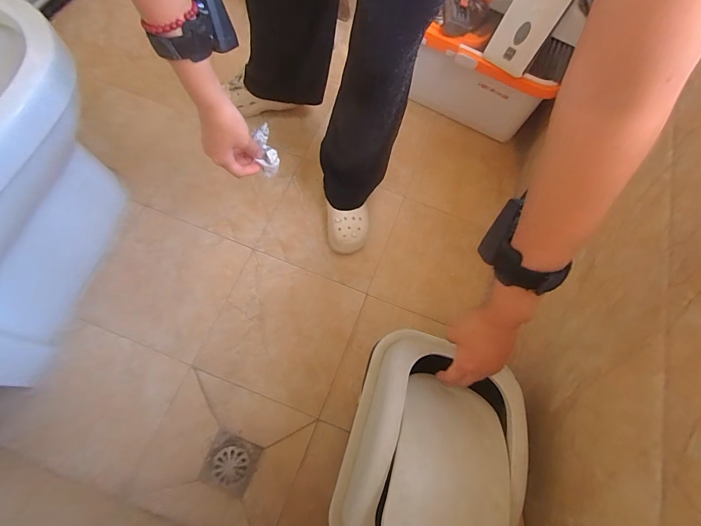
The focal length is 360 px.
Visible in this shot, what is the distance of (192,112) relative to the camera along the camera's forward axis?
1.058 m

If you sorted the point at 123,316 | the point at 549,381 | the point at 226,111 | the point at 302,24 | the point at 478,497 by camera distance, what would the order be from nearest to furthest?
the point at 478,497 → the point at 226,111 → the point at 549,381 → the point at 302,24 → the point at 123,316

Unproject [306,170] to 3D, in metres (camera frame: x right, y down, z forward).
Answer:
(-0.119, -0.250, 0.978)

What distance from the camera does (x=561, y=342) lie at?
0.531 meters

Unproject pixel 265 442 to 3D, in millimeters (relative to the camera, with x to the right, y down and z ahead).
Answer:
(-175, 370, 744)

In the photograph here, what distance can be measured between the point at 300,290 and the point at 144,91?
0.763 meters

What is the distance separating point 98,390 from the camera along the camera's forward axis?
0.744 m

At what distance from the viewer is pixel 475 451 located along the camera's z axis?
418mm

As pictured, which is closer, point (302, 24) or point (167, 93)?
point (302, 24)

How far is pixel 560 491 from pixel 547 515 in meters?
0.032

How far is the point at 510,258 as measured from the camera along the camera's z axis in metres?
0.326

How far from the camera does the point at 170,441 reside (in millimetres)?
733

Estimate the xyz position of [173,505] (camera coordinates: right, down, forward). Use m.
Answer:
(-0.337, 0.461, 0.689)

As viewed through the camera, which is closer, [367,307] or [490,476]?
[490,476]

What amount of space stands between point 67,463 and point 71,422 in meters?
0.073

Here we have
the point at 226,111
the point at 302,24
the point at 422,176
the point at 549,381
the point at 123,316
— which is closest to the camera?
the point at 226,111

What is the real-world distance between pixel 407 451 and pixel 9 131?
719 mm

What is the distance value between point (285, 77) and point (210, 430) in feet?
2.572

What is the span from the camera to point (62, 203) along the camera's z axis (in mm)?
723

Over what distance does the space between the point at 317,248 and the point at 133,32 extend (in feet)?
3.018

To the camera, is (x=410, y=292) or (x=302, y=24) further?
(x=410, y=292)

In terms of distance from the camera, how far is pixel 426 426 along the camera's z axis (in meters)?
0.429

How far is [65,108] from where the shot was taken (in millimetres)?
615
